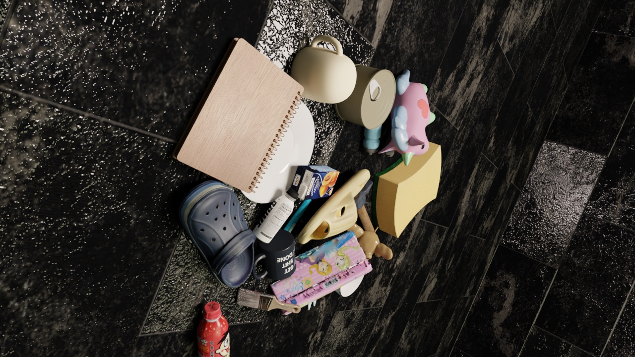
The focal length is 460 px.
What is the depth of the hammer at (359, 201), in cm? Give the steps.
Edges: (362, 187), (370, 258)
Physical span across the line of sight ≈ 19.7 cm
Apparent span = sqrt((370 - 362)^2 + (258 - 187)^2) = 71 px
Depth = focal length * physical span / apparent span = 460 * 19.7 / 71 = 127.6 cm
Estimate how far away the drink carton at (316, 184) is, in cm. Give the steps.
Edges: (291, 183), (336, 182)
Physical span across the line of sight ≈ 9.3 cm
Apparent span = sqrt((336 - 291)^2 + (183 - 182)^2) = 45 px
Depth = focal length * physical span / apparent span = 460 * 9.3 / 45 = 95.1 cm
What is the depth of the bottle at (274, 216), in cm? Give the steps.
Edges: (294, 190), (258, 240)
Physical span across the line of sight ≈ 11.9 cm
Apparent span = sqrt((294 - 258)^2 + (240 - 190)^2) = 62 px
Depth = focal length * physical span / apparent span = 460 * 11.9 / 62 = 88.3 cm
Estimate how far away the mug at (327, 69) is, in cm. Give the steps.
Edges: (323, 35), (323, 103)
Physical span across the line of sight ≈ 12.4 cm
Apparent span = 103 - 35 = 68 px
Depth = focal length * physical span / apparent span = 460 * 12.4 / 68 = 83.9 cm
